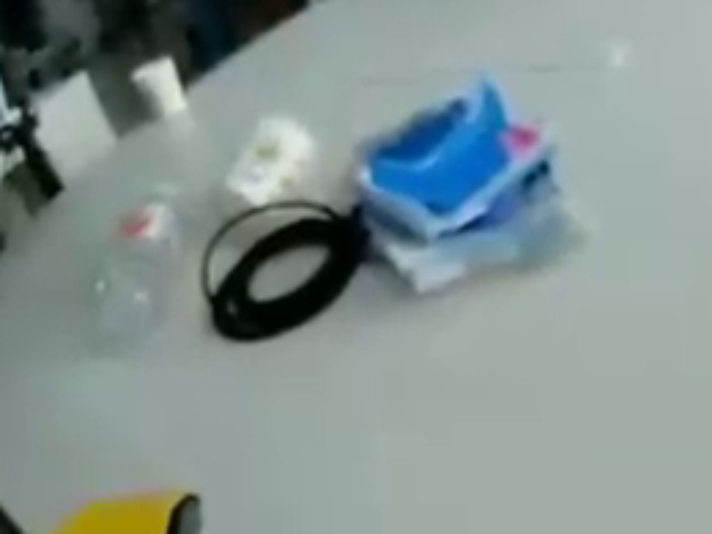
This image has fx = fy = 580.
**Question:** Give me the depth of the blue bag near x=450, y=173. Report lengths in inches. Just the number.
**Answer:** 14.9

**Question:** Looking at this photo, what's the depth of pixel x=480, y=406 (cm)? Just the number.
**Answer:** 26.1

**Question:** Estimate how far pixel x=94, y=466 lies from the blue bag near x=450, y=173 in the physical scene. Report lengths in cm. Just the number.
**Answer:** 30.4

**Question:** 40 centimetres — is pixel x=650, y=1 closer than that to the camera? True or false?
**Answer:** False

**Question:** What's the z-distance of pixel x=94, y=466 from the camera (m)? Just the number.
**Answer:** 0.330

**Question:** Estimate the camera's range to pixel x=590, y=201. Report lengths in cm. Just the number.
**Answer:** 34.5

